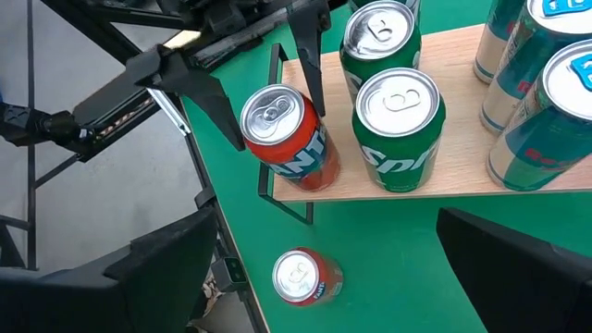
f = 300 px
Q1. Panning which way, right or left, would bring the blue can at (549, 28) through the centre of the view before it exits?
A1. right

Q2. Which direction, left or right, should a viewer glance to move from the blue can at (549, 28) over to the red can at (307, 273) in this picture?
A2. left

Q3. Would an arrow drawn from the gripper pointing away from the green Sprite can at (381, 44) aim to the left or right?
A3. left

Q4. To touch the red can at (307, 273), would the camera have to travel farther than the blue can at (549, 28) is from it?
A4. yes

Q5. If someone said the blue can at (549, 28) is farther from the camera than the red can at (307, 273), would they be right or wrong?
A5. wrong

